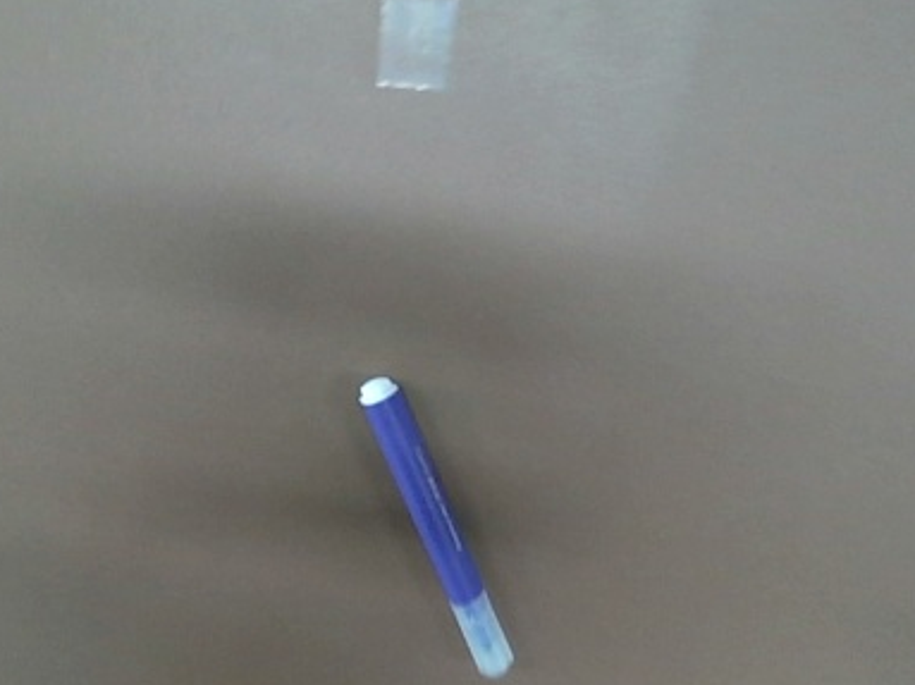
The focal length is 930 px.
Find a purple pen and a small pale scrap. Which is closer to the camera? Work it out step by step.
Purple pen: pixel (383, 402), depth ≈ 34.9 cm
Small pale scrap: pixel (416, 17), depth ≈ 30.8 cm
Depths: 30.8 < 34.9
Closer: small pale scrap
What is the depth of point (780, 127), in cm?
31.3
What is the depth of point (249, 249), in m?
0.338
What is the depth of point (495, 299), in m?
0.339
